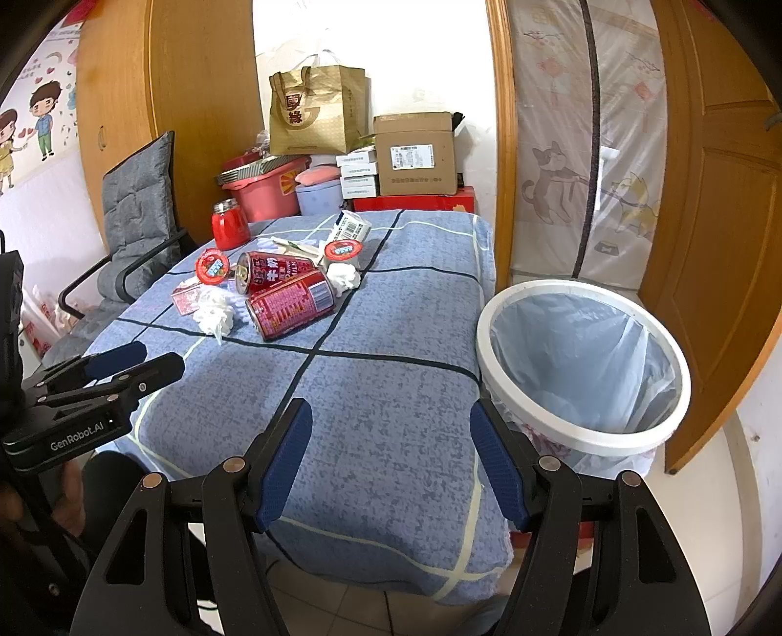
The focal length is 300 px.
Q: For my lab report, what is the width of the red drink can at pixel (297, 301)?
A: 4.8 centimetres
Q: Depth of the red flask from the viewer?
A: 54.3 centimetres
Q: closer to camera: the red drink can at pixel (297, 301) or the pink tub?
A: the red drink can
